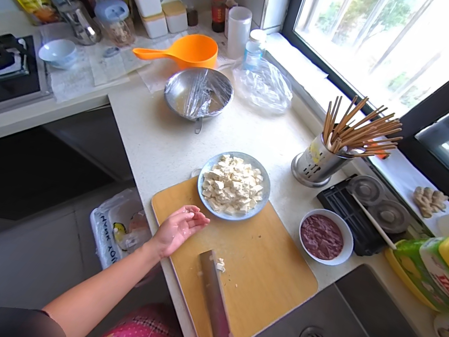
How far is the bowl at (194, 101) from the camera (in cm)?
64.8
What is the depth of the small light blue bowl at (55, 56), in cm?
72.8
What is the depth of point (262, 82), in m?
0.632
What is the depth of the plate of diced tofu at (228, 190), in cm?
51.6
